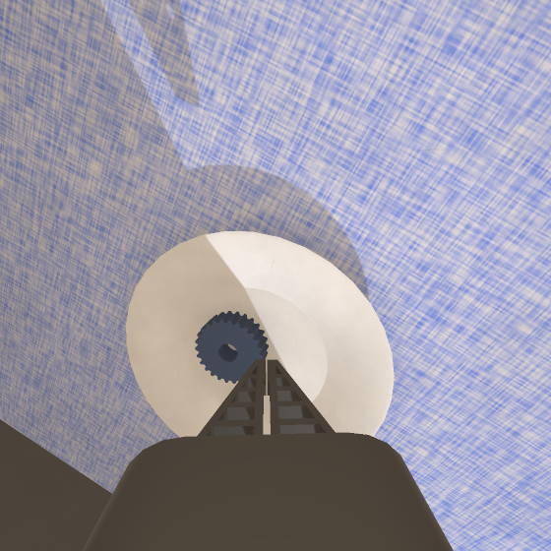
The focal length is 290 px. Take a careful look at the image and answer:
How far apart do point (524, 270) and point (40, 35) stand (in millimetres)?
351

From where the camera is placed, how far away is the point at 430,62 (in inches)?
6.07

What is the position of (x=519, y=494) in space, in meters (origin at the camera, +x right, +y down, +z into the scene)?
(0.182, 0.163, 0.216)

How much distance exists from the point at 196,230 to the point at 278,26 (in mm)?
135

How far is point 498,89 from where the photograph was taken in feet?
0.495

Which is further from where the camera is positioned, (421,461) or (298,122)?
(421,461)

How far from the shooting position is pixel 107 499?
0.522 metres

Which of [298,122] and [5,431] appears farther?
[5,431]

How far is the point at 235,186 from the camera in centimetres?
19.9

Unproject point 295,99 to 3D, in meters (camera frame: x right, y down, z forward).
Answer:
(0.012, -0.106, 0.174)

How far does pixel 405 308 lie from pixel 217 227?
0.142 meters

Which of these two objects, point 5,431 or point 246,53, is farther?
point 5,431

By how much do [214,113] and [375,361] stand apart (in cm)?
19.4

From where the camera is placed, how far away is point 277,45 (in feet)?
0.553

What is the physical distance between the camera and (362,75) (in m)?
0.163

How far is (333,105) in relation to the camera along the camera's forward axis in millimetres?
171

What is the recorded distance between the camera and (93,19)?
0.188 metres
